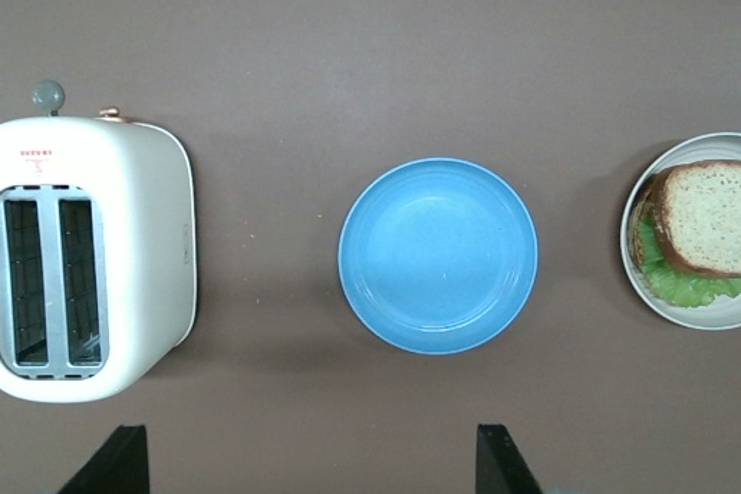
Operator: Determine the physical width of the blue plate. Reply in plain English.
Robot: Best guess: 0.20 m.
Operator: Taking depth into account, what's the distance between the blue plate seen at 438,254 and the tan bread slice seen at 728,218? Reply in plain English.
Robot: Straight line: 0.27 m.
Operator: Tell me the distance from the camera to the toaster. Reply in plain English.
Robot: 0.44 m from the camera.
